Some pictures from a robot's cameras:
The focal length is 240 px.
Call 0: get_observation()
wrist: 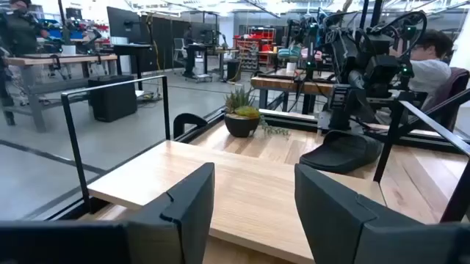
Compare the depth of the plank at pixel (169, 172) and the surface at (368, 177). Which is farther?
The surface at (368, 177)
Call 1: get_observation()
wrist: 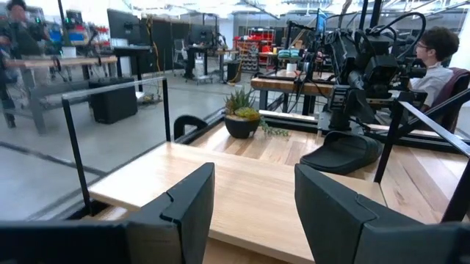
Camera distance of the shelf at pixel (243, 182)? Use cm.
37.6 cm
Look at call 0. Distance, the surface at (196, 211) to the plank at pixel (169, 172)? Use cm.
32.9 cm
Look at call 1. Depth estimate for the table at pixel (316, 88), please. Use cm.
170.8 cm
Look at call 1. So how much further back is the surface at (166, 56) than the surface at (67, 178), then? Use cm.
268.3 cm
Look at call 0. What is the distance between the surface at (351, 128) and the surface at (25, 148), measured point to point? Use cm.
319.0 cm
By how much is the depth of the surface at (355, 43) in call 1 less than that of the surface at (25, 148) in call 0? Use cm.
196.7 cm
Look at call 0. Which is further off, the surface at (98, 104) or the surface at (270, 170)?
The surface at (98, 104)
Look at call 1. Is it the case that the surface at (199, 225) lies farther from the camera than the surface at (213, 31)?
No
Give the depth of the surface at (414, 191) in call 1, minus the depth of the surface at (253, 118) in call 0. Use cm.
-19.7 cm
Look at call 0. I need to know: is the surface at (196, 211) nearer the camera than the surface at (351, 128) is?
Yes
